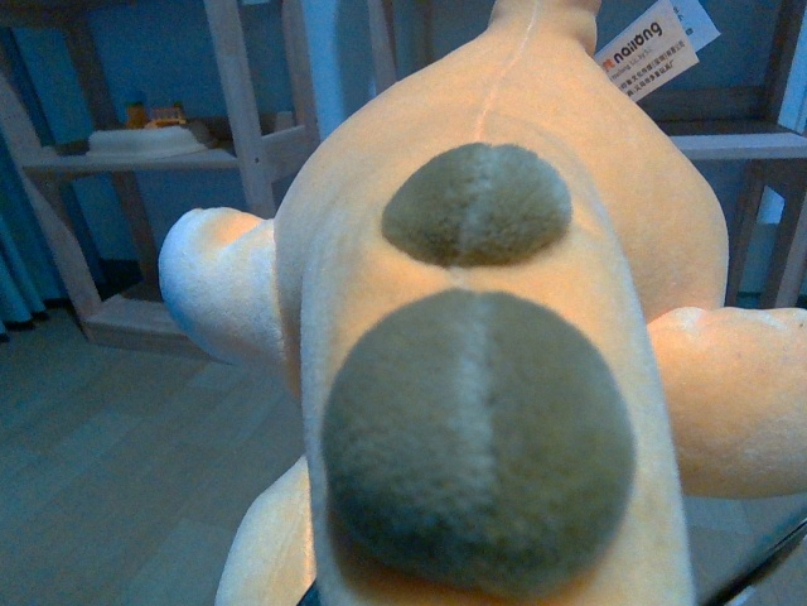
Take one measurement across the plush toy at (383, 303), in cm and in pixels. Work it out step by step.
Real size ≈ 13.2 cm
Opposite edges: (168, 303), (721, 303)
Size in the image = 721 - 168 = 553 px
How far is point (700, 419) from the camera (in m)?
0.094
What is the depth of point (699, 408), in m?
0.094
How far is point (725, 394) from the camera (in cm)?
9.3
